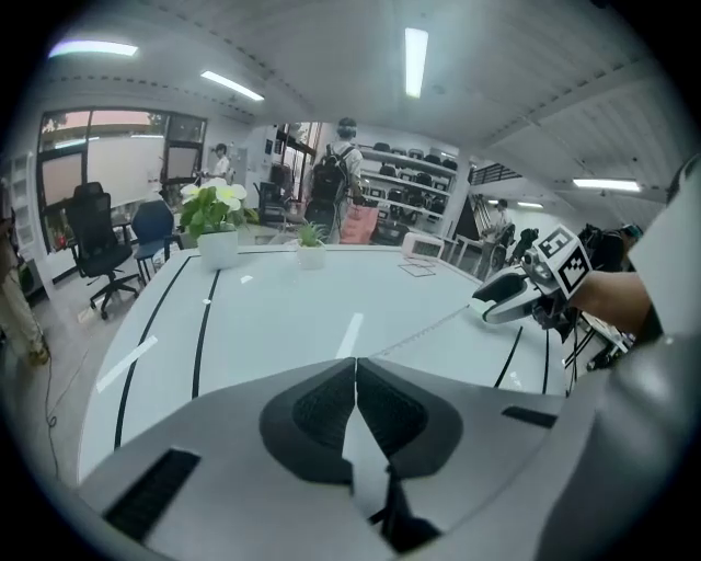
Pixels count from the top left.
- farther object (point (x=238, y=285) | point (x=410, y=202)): point (x=410, y=202)
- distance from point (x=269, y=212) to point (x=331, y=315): 279.9cm
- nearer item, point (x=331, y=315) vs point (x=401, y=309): point (x=331, y=315)
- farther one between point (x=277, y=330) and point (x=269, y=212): point (x=269, y=212)
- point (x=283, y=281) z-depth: 26.5cm
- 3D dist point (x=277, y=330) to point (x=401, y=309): 18.4cm
